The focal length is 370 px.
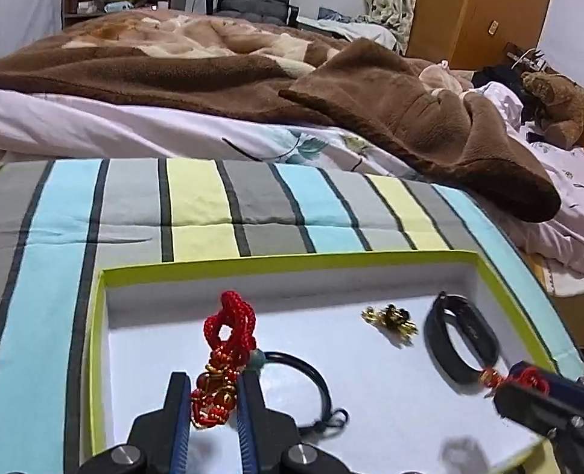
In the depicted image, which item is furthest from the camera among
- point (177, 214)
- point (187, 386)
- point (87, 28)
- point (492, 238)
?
point (87, 28)

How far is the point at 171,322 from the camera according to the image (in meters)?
0.193

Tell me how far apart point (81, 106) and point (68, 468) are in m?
0.475

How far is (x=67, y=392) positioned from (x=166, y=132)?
1.246ft

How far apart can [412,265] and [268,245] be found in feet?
0.346

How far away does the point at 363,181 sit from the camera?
15.00 inches

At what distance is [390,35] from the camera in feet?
7.018

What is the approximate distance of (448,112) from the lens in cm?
60.2

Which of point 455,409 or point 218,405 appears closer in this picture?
point 218,405

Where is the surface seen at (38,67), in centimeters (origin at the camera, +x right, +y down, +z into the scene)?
(-40.7, -31.5, 48.1)

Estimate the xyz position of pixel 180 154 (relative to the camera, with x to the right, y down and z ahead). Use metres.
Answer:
(-0.141, -0.110, 0.459)

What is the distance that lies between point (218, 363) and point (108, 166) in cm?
24.1

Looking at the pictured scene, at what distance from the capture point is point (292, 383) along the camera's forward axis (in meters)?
0.184

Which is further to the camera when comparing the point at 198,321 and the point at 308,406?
the point at 198,321

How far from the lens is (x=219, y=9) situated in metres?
2.065

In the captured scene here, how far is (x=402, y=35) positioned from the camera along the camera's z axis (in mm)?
2172

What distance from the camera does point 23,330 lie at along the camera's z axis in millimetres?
160

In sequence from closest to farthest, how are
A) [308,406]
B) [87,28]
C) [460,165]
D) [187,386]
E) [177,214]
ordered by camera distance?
[187,386]
[308,406]
[177,214]
[460,165]
[87,28]

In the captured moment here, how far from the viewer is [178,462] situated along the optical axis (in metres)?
0.074

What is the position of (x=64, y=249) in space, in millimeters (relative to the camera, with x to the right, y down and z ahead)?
(-148, 5, 211)

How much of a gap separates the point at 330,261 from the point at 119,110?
382 millimetres

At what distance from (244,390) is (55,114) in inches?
18.91

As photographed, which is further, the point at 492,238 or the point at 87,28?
the point at 87,28
